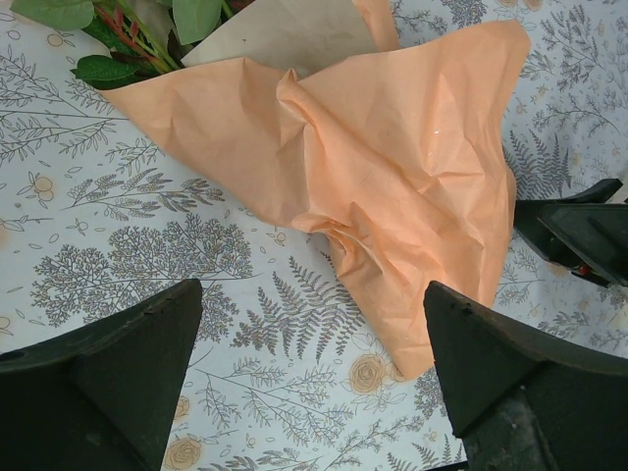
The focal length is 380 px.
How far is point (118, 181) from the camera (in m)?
0.276
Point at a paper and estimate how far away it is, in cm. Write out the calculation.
Pixel: (304, 36)
Edges: (206, 38), (372, 38)
Size in pixels = 372 - 206 = 166 px
Physical size ≈ 10.3 cm
Distance = focal length × physical size / size in pixels = 380 × 10.3 / 166 = 23.6 cm
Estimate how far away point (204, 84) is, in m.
0.254
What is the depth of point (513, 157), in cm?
42.2
